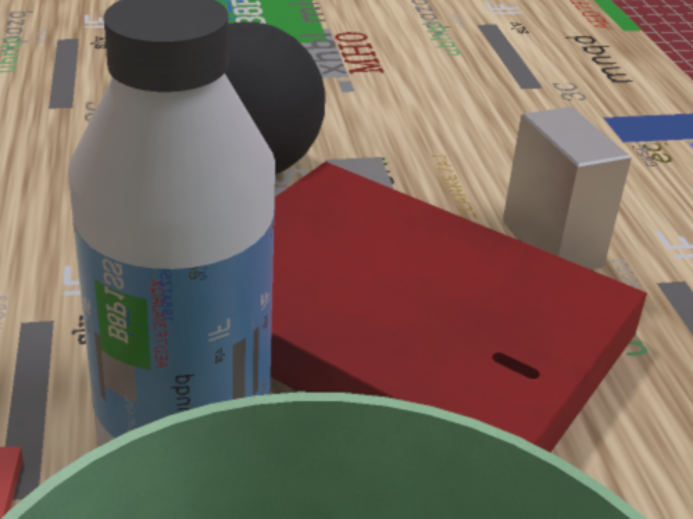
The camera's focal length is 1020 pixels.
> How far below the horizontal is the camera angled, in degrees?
about 37°
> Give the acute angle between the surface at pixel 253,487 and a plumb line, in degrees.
about 1°
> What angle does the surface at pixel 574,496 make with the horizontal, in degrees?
about 90°
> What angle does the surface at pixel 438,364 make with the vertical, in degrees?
about 90°
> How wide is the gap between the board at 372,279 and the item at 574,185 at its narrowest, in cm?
about 1 cm
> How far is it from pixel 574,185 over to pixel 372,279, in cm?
about 8 cm
